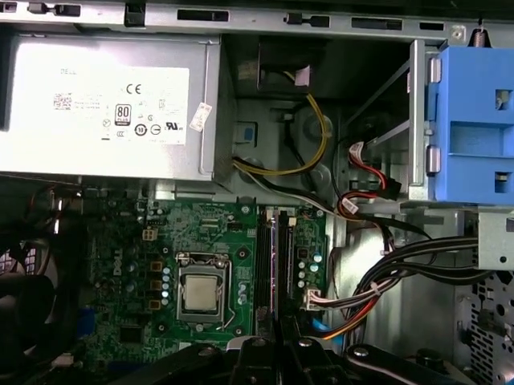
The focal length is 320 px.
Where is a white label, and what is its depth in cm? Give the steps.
Position in the image: (202, 112)
Edge pixels: (195, 129), (207, 104)
Span in the image = sqrt((207 - 195)^2 + (129 - 104)^2) = 28 px
Real span: about 1.5 cm
Distance from the camera = focal length * real span / span in the image = 320 * 1.5 / 28 = 17.1 cm
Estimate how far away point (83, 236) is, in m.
0.27
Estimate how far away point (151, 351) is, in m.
0.30
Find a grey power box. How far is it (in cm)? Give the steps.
Position in the image: (129, 106)
Edge pixels: (114, 176), (122, 36)
Span in the image = sqrt((122 - 114)^2 + (176 - 36)^2) = 140 px
Real span: about 7.7 cm
Distance from the camera = focal length * real span / span in the image = 320 * 7.7 / 140 = 17.6 cm
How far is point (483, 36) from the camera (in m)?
0.17
